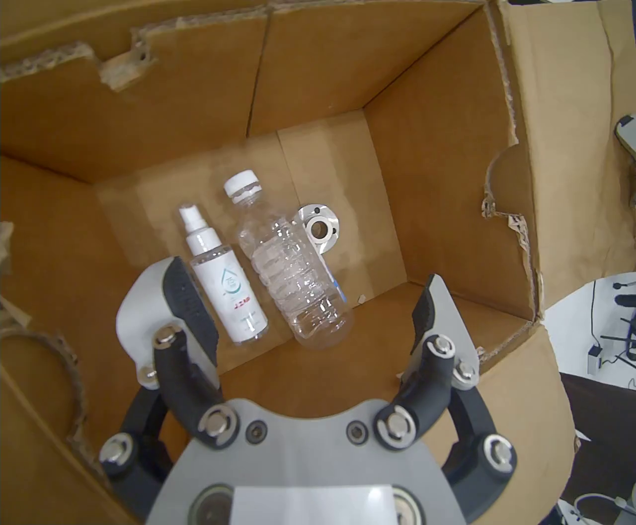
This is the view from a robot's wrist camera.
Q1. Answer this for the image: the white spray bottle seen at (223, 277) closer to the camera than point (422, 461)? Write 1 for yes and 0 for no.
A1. 0

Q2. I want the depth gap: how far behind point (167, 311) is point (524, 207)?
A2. The depth offset of point (524, 207) relative to point (167, 311) is 8.0 centimeters.

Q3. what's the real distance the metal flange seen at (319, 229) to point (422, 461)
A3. The Euclidean distance from the metal flange seen at (319, 229) to point (422, 461) measures 21.9 centimeters.

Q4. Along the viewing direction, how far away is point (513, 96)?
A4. The range from the camera to point (513, 96) is 14.2 centimeters.

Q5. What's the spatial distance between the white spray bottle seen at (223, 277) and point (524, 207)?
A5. The estimated distance from point (524, 207) to the white spray bottle seen at (223, 277) is 23.7 centimeters.

